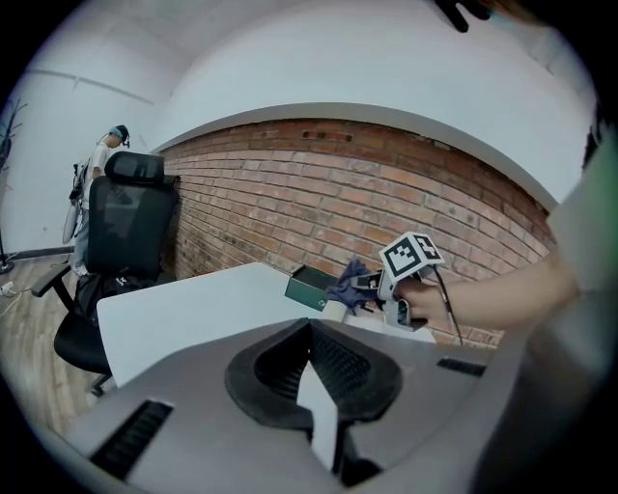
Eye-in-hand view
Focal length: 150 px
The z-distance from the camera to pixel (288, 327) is 9.2 cm.
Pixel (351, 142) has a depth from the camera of 49.5 cm.
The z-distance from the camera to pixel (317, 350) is 9.2 cm.
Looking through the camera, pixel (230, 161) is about 72.7 cm away.
